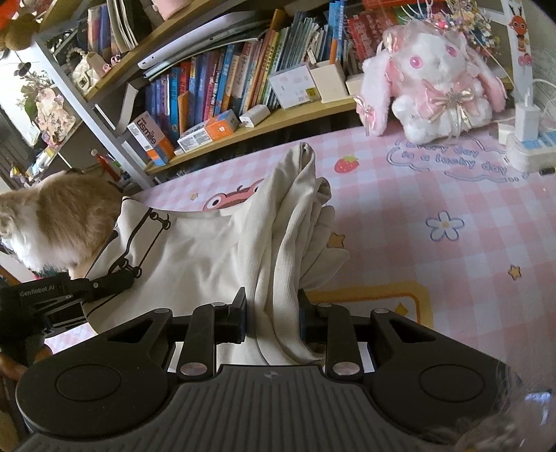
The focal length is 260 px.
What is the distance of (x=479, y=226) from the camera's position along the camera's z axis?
0.672 ft

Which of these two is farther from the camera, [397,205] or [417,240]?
[397,205]

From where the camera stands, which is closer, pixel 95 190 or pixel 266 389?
pixel 266 389

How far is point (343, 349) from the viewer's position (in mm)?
65

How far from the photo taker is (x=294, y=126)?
1.603 feet

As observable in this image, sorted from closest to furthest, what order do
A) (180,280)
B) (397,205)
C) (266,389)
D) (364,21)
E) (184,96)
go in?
(266,389), (180,280), (397,205), (364,21), (184,96)

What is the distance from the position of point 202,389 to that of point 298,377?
23 mm

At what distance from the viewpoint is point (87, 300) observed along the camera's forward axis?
18.6 centimetres

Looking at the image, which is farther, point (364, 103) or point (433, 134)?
point (364, 103)

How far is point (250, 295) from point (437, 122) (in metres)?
0.33

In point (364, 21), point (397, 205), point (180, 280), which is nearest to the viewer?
point (180, 280)

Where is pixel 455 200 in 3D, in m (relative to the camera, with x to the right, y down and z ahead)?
(0.212, -0.035, 0.238)

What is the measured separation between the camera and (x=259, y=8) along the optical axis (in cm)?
38.5

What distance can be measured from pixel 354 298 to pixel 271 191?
0.15 metres

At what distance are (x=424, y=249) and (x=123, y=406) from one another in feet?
0.87

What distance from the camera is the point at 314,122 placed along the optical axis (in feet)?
1.56

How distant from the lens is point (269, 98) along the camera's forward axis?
0.50 m

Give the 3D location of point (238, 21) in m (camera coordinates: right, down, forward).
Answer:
(-0.051, -0.360, 0.334)

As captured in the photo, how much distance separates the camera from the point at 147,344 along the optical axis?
6.3 cm

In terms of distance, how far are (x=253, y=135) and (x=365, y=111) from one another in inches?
9.50

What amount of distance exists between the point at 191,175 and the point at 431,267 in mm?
533

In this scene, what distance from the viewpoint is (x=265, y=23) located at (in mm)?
401

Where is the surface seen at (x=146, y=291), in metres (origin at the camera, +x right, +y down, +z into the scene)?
(-0.101, 0.049, 0.194)
